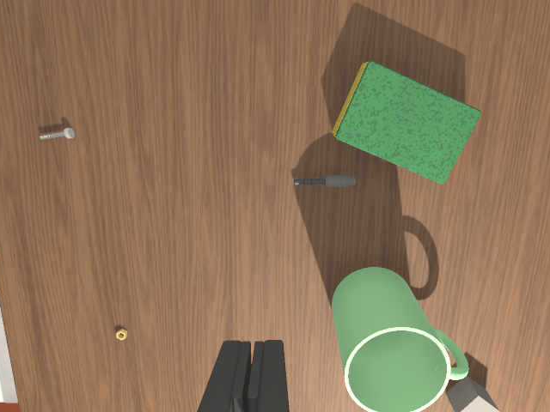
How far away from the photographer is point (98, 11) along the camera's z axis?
1.201 feet

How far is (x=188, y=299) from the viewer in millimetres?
441

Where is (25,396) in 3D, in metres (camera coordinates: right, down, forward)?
(-0.282, 0.217, 0.484)

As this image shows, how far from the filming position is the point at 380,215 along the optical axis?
1.335 feet

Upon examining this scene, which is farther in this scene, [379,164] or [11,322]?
[11,322]

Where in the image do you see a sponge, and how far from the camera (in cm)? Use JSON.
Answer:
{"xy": [405, 122], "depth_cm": 34.6}

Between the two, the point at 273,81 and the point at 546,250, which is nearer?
the point at 273,81

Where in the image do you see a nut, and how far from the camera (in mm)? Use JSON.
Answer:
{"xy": [121, 336], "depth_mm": 454}

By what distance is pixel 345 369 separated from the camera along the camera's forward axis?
1.077ft

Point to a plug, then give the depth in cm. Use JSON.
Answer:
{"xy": [328, 181], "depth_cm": 38.7}

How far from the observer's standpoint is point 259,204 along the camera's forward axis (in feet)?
1.34

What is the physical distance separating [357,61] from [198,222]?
0.22 meters

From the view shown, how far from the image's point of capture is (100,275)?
437 millimetres

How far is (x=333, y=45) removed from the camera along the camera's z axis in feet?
1.20

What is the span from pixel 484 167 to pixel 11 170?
0.46 m

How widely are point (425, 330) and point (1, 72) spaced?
43.0 cm

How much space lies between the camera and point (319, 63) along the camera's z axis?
1.212 ft

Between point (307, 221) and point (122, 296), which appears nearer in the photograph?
point (307, 221)

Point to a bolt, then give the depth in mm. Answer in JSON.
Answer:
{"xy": [66, 133], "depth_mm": 387}

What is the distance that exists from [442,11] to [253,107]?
18.6cm

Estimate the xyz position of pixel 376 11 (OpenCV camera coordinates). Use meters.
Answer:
(0.089, -0.170, 0.355)

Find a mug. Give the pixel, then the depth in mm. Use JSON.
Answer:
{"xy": [390, 356], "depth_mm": 408}

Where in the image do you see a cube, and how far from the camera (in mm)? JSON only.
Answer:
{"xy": [470, 397], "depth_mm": 430}
